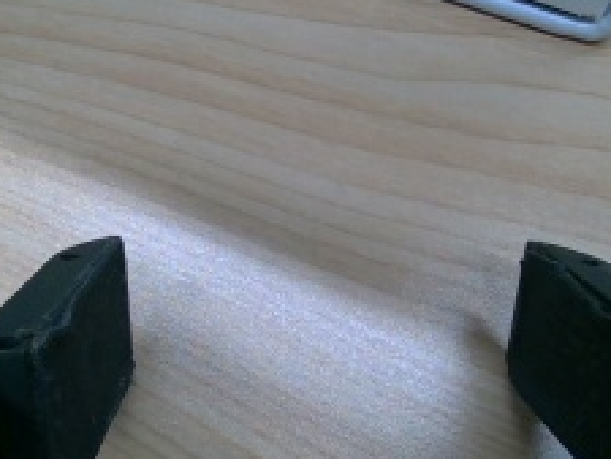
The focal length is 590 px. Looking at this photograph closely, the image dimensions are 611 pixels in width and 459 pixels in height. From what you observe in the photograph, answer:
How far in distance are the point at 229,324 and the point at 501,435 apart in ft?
0.166

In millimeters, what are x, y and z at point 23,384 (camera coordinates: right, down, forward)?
(-31, 17, 62)

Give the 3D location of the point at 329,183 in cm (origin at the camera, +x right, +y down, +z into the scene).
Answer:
(0.5, -0.9, 12.5)

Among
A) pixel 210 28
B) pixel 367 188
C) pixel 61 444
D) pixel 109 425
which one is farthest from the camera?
pixel 210 28

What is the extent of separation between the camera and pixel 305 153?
128 mm

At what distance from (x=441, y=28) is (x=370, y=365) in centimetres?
8.9

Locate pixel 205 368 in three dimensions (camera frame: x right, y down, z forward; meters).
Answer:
(-0.018, 0.025, 0.103)

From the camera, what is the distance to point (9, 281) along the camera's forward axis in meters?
0.110

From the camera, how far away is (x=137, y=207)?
0.119 metres

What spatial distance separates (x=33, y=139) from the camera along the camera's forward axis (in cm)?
12.7

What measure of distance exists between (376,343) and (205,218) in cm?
4.2

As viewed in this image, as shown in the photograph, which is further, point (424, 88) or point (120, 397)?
point (424, 88)

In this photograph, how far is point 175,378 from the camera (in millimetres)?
102

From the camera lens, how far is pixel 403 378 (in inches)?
4.08

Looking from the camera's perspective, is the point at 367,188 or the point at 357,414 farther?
the point at 367,188

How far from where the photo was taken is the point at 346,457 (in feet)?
0.316

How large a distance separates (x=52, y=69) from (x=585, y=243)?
0.123 meters

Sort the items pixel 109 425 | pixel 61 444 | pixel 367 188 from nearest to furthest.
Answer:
pixel 61 444, pixel 109 425, pixel 367 188

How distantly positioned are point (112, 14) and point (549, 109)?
0.108 m

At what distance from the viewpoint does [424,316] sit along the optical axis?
11.0 cm

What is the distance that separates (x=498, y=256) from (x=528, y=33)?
0.065 meters

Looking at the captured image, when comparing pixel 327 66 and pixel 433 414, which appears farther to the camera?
pixel 327 66

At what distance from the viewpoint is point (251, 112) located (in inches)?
5.26
